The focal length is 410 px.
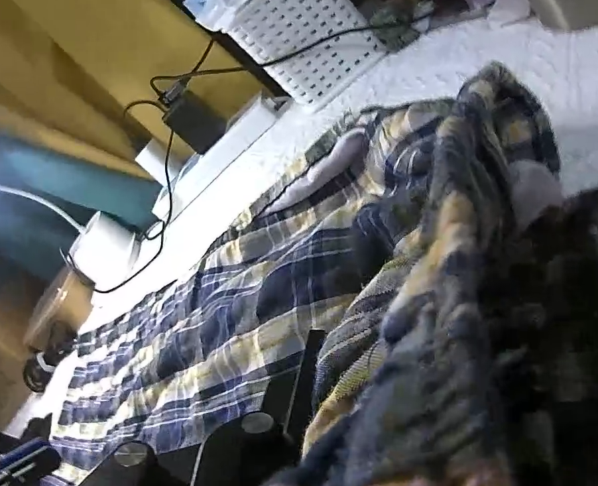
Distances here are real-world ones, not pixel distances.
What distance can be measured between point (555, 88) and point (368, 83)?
0.178 meters

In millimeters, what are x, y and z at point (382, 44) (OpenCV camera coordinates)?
(68, -172, 319)

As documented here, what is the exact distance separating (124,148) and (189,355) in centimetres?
38.3

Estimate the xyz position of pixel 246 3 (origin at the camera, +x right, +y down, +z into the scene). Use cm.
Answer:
(-4.9, -19.4, 29.2)

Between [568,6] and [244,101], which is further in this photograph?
[244,101]

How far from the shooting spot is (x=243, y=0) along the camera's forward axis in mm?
289

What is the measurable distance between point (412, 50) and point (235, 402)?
0.926ft

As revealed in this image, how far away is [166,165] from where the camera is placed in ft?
1.619

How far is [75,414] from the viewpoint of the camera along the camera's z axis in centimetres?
33.7

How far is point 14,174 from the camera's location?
0.415 meters

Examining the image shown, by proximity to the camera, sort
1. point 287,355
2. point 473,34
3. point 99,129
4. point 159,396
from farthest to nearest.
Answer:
point 99,129 → point 473,34 → point 159,396 → point 287,355

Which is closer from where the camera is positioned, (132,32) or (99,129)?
(132,32)

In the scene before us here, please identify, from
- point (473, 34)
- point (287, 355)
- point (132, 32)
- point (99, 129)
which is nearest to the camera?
point (287, 355)

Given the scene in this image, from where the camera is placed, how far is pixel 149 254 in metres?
0.477

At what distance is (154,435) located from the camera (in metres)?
0.192

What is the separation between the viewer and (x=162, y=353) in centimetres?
21.9

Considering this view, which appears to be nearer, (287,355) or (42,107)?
(287,355)

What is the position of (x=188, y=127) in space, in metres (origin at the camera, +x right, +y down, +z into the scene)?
(-0.127, -0.128, 0.438)

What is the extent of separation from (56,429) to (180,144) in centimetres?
37.4

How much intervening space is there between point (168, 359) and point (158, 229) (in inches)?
12.98

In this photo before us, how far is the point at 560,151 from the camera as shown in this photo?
13.8cm

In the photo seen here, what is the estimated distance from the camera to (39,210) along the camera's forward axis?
1.692 ft

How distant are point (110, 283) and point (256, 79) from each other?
0.318 meters
